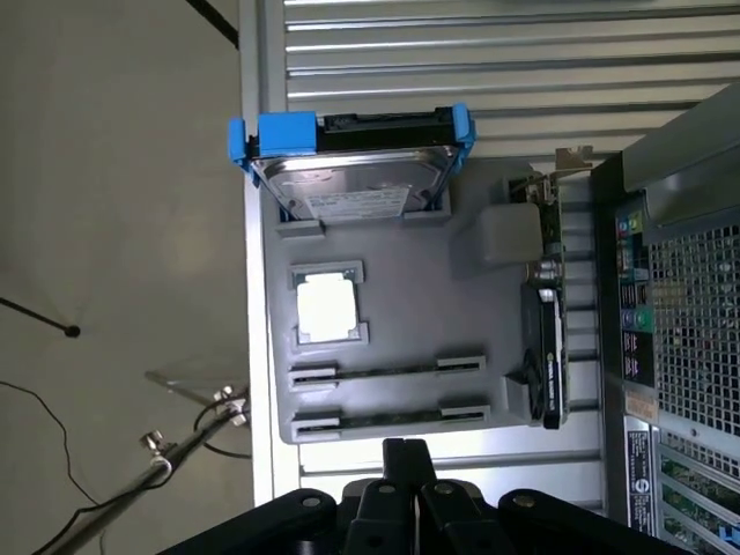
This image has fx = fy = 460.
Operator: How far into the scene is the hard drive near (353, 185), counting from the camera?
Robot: 24.8 centimetres
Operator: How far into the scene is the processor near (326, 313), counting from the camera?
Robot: 34.0 centimetres
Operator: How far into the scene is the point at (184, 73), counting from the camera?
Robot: 126.8 centimetres
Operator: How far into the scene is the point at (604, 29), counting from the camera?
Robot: 37.3 centimetres
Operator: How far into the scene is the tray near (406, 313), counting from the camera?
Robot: 35.3 centimetres
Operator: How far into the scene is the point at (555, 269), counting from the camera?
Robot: 27.9 centimetres
